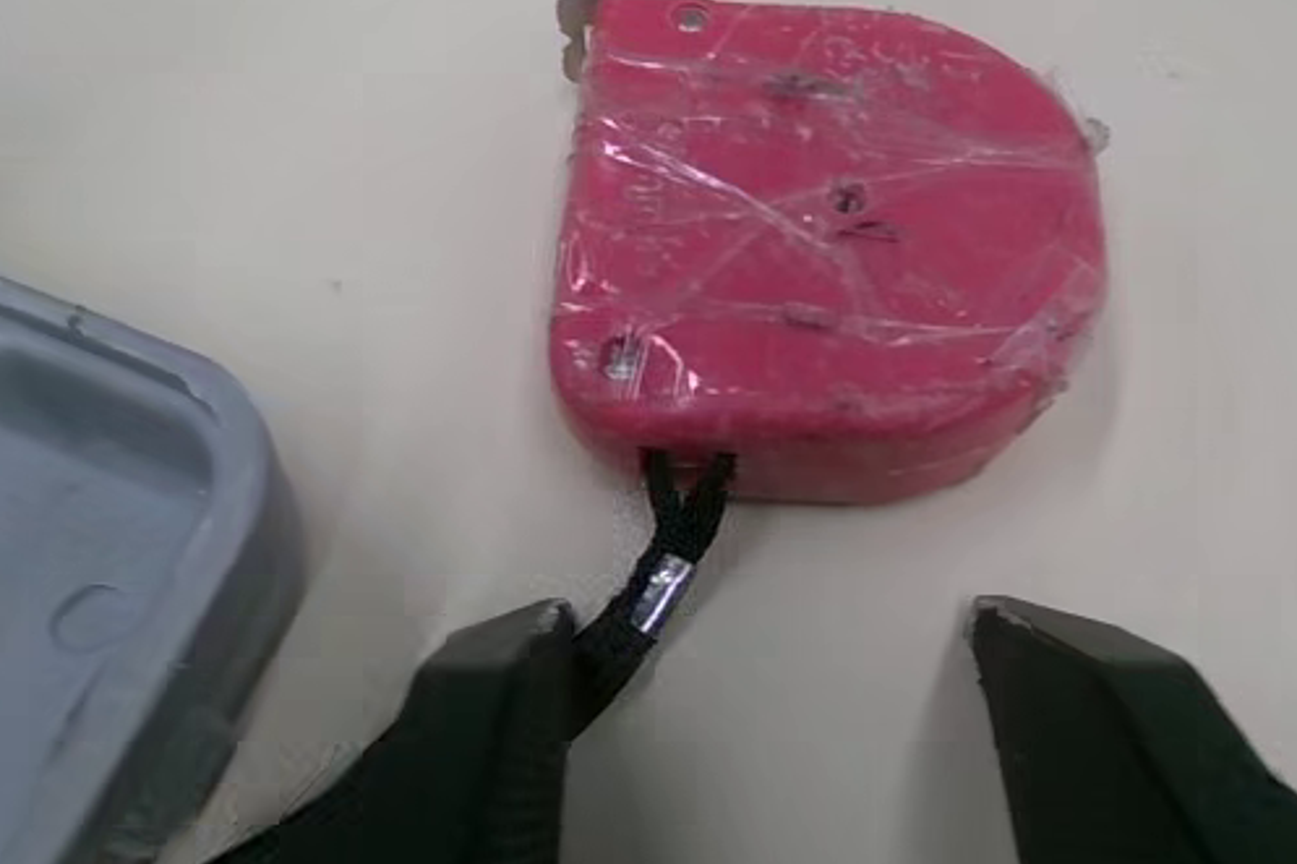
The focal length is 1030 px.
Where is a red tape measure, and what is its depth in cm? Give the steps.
Pixel: (828, 249)
Opposite edges: (556, 253), (1104, 266)
Apparent span = √((1104 - 556)² + (266 - 253)²) = 548 px
Actual span ≈ 5.6 cm
Depth = focal length · actual span / apparent span = 1030 · 5.6 / 548 = 10.5 cm
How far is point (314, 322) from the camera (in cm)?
12.0
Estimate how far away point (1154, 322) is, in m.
0.121
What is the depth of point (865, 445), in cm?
9.9
